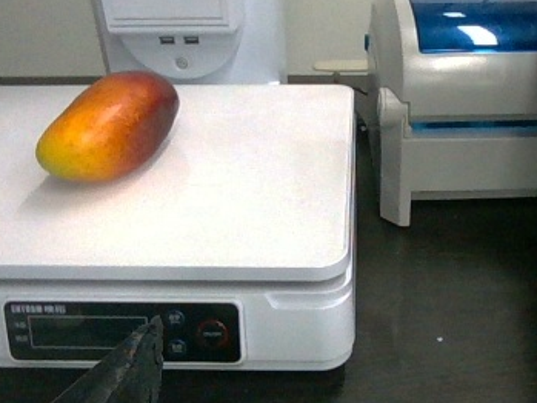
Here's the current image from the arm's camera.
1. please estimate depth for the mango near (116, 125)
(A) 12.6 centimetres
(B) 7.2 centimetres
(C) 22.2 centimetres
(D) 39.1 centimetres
D
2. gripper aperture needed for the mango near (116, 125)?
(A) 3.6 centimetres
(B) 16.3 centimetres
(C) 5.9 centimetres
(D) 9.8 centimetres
C
